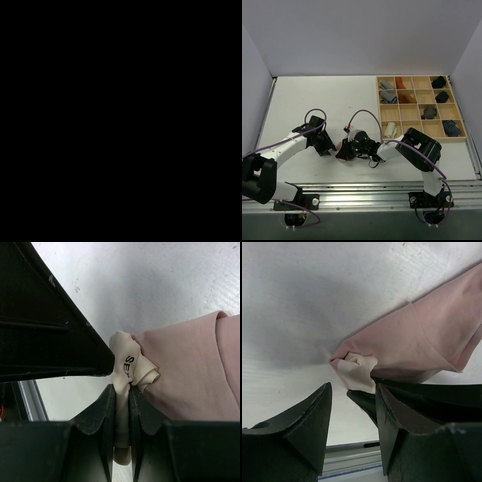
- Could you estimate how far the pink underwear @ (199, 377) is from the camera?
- ~4.8 in
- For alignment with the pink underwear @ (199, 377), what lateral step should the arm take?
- 2.0 in to the right
